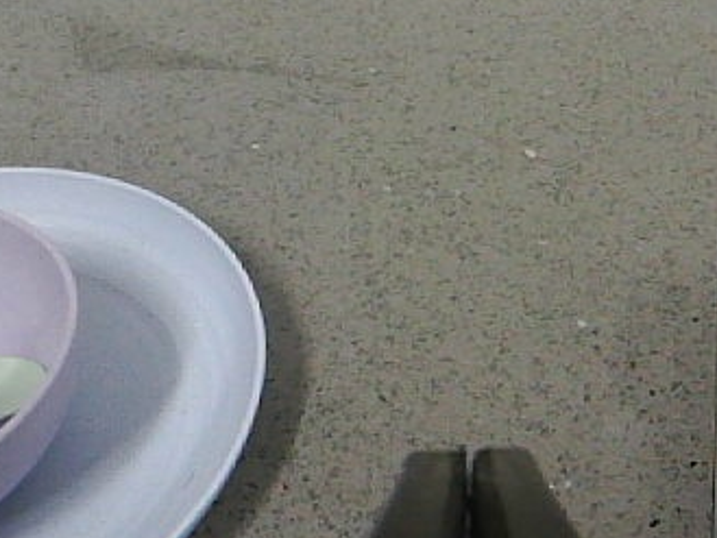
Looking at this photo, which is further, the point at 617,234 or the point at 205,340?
the point at 617,234

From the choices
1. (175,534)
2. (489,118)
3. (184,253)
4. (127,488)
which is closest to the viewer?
(175,534)

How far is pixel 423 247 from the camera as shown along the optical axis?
0.46 meters

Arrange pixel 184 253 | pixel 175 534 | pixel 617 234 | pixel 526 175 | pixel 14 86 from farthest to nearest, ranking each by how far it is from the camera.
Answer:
1. pixel 14 86
2. pixel 526 175
3. pixel 617 234
4. pixel 184 253
5. pixel 175 534

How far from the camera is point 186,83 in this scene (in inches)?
22.16

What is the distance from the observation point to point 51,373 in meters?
0.34

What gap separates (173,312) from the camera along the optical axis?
430mm

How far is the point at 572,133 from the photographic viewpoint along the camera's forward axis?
517 millimetres

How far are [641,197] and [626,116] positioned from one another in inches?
2.44

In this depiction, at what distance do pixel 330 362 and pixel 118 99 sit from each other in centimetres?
21.3

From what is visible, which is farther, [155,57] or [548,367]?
[155,57]

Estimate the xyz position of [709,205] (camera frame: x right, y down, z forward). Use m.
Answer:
(0.158, -0.029, 0.474)

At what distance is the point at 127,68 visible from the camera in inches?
22.65

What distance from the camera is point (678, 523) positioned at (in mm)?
358

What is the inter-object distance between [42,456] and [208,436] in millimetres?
52

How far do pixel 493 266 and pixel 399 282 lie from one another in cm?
4.0

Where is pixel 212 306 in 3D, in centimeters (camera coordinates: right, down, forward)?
(-5.5, 1.4, 42.1)

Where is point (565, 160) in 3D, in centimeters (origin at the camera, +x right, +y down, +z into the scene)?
(9.8, -5.2, 50.3)

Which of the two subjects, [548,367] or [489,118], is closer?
[548,367]

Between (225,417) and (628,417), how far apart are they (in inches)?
5.73

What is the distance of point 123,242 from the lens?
452 mm

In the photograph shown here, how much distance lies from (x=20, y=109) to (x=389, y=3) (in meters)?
0.20

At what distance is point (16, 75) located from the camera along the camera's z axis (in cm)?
57.8
